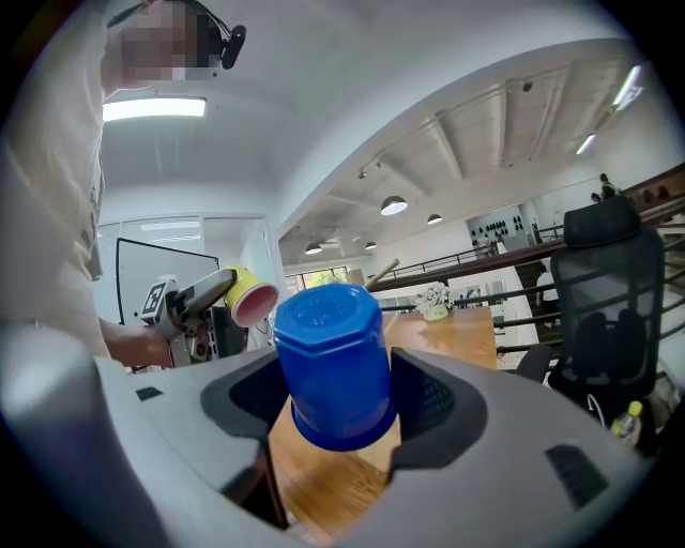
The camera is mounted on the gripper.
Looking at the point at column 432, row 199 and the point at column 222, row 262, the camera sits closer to the point at column 222, row 262.
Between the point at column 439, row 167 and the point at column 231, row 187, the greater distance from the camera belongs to the point at column 439, row 167.
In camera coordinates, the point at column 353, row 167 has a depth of 4.9 ft.
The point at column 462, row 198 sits 16.9 ft from the camera.
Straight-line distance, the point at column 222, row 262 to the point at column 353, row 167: 7.3 ft.
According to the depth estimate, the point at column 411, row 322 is 2.7 ft from the camera.
